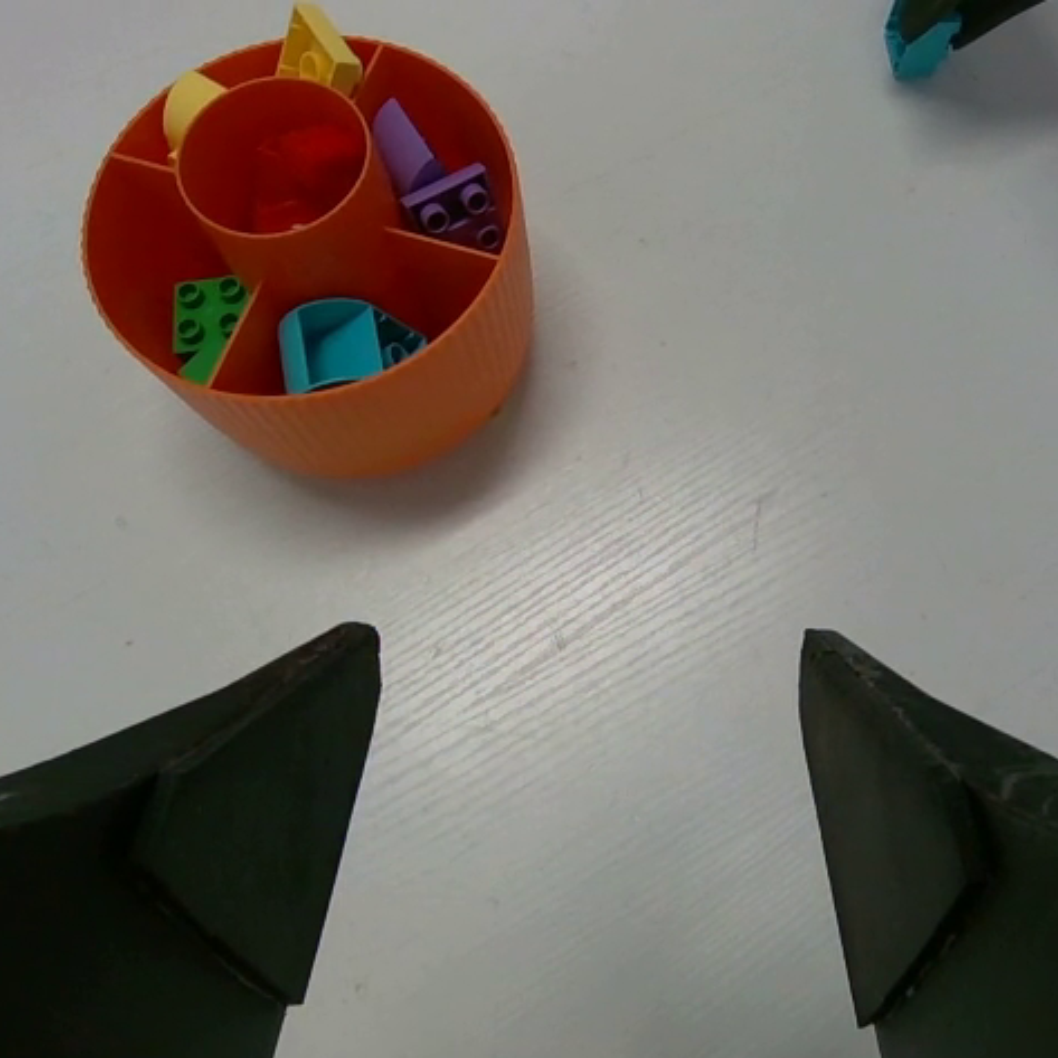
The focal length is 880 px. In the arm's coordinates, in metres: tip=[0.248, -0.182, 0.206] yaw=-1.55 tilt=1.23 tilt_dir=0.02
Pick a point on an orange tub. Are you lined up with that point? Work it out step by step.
Orange tub: at (164, 224)
Where the gripper would land if it went straight down: (599, 764)
Error right in the image ≈ -0.167 m
Error up in the image ≈ 0.191 m
Image right, in the arm's axes = (cos(yaw), sin(yaw)) = (cos(-1.55), sin(-1.55)) = (0.021, -1.000)
Image up, in the arm's axes = (-sin(yaw), cos(yaw)) = (1.000, 0.021)
Move = error right × image right + error up × image up = -0.167 × (0.021, -1.000) + 0.191 × (1.000, 0.021) = (0.187, 0.171) m
New position = tip + move = (0.248, -0.182) + (0.187, 0.171) = (0.435, -0.011) m
Distance to move = √(0.187² + 0.171²) = 0.253 m
Lined up (within 0.02 m)? 0.253 ≥ 0.02, so no
